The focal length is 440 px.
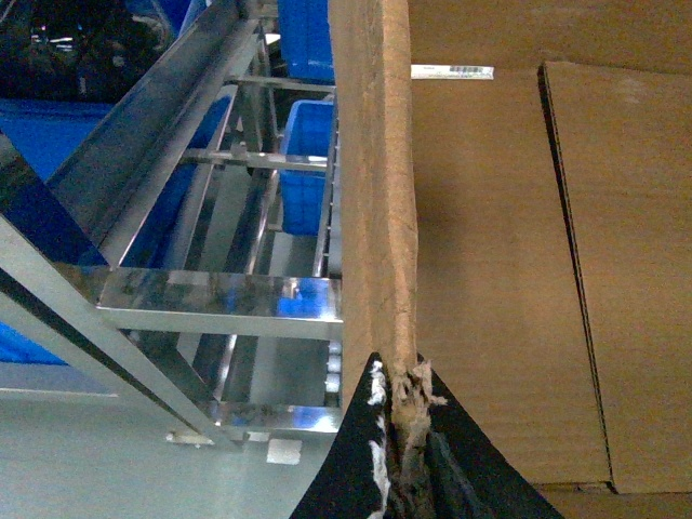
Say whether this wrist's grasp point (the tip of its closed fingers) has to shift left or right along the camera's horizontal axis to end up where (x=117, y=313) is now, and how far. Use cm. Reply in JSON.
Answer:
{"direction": "left", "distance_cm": 19.8}

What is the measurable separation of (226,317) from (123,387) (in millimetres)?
302

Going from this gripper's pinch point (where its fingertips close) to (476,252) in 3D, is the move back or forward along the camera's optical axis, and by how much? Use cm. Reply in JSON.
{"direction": "forward", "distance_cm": 18.6}

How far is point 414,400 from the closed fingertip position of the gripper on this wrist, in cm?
2.2

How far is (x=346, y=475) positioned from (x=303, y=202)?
0.83m

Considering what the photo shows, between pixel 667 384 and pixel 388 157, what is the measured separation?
10.81 inches

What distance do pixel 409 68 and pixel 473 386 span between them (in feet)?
0.68

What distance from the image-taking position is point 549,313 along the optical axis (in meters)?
0.28

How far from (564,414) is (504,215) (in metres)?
0.13

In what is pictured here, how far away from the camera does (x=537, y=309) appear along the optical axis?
0.28m

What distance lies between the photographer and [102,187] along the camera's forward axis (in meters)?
0.42

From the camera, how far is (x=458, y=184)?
30.1 centimetres

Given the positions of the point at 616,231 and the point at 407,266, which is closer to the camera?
the point at 407,266

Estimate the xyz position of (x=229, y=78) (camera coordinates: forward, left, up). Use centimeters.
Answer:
(72.8, 21.3, 32.3)

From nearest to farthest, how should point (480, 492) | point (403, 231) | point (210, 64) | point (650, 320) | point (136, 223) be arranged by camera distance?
1. point (480, 492)
2. point (403, 231)
3. point (650, 320)
4. point (136, 223)
5. point (210, 64)

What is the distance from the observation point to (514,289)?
28.0cm

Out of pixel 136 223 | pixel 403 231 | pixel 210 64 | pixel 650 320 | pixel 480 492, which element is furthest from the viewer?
pixel 210 64

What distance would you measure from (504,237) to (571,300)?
58 millimetres

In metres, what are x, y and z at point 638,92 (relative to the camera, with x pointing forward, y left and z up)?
(0.327, -0.212, 0.134)

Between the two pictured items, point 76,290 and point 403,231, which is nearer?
point 403,231

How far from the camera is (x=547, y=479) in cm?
24.6

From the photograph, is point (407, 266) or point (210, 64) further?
point (210, 64)

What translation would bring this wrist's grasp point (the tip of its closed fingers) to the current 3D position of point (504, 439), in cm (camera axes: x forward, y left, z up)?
(15.1, -7.6, -7.5)

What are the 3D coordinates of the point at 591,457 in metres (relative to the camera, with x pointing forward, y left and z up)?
(0.249, -0.135, -0.108)

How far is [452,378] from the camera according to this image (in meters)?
0.26

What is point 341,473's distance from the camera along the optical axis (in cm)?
6.5

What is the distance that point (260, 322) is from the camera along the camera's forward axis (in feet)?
1.14
